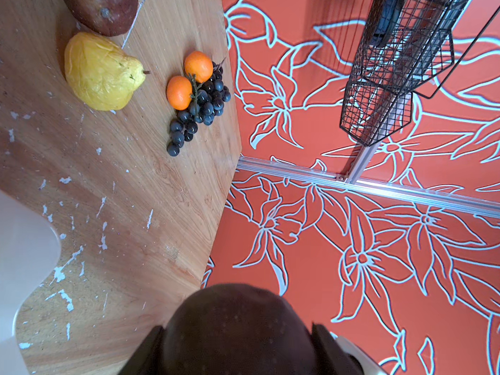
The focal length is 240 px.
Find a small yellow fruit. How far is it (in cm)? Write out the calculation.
Pixel: (104, 74)
Opposite edges: (80, 98), (117, 45)
Apparent span = √((117 − 80)² + (98 − 45)²) = 65 px
Physical span ≈ 5.0 cm
Depth = focal length × physical span ÷ apparent span = 240 × 5.0 ÷ 65 = 18.5 cm
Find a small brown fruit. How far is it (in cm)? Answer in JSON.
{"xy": [107, 14], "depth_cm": 18.6}
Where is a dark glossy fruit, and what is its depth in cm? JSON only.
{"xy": [173, 149], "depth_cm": 37.0}
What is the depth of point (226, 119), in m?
0.639
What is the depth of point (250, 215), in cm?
84.3
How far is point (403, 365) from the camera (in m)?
0.617
